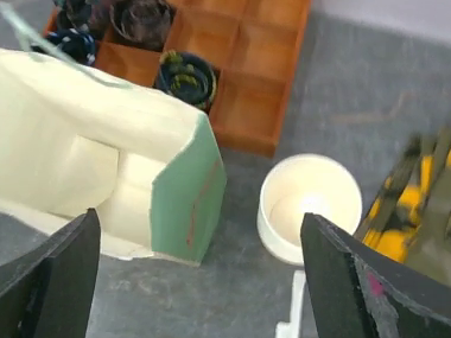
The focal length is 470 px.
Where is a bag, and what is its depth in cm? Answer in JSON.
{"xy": [56, 151], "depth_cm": 56.2}
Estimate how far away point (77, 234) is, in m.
0.122
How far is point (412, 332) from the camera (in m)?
0.070
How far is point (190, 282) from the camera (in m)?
0.553
